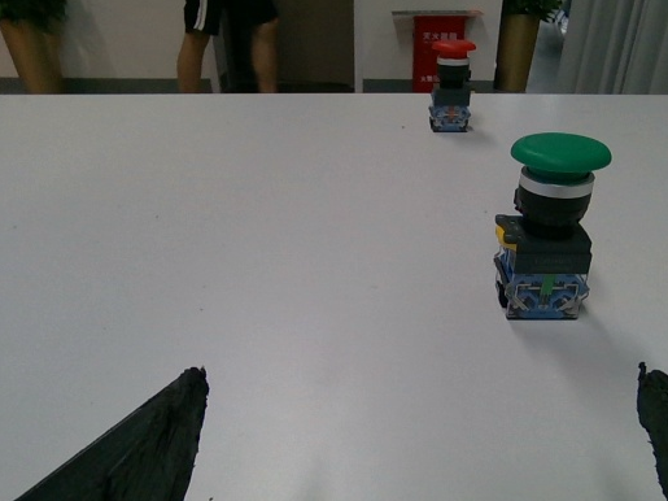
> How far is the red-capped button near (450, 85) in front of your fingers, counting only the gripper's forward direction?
Approximately 0.409 metres.
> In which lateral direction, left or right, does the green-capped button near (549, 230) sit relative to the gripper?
Right.
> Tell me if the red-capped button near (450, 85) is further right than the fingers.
Yes.
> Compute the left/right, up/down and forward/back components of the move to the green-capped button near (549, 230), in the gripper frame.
0.067 metres to the right / 0.026 metres down / 0.122 metres forward.
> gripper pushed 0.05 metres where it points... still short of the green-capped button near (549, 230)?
Yes.
